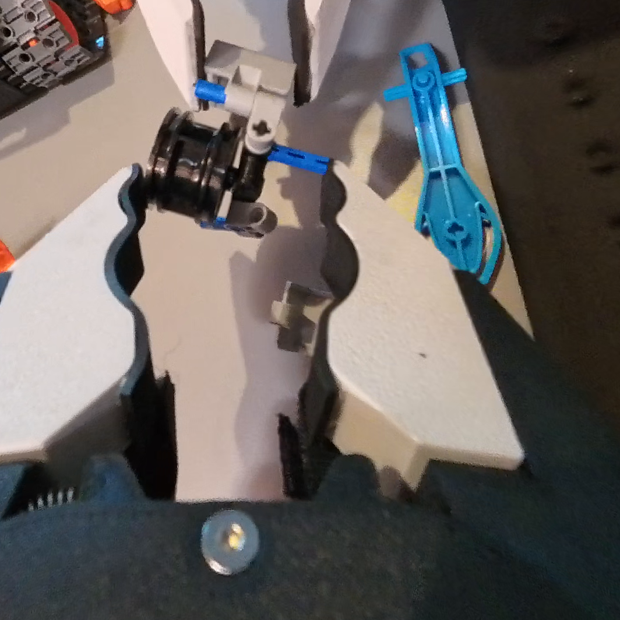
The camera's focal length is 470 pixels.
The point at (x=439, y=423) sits 7.3 centimeters from the camera.
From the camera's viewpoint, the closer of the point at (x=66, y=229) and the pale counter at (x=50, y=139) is the point at (x=66, y=229).
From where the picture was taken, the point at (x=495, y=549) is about 5.9 centimeters away.
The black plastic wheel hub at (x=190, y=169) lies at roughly 11.4 centimeters from the camera.
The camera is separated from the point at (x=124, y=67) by 22.0 centimeters.
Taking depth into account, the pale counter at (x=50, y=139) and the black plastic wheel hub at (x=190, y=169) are 17.4 centimeters apart.
